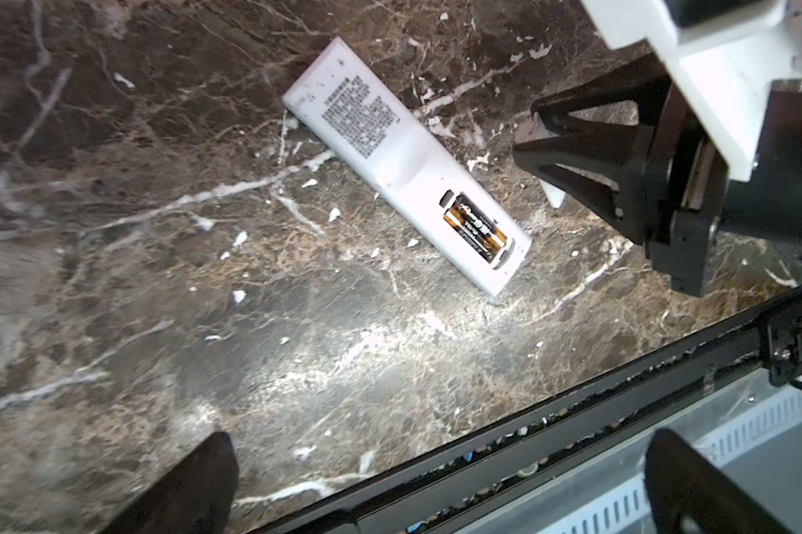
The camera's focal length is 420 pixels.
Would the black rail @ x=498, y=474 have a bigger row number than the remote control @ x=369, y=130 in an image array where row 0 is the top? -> yes
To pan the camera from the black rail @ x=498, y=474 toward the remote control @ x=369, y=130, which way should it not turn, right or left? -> right
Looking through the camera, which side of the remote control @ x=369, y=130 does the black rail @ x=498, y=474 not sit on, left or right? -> left
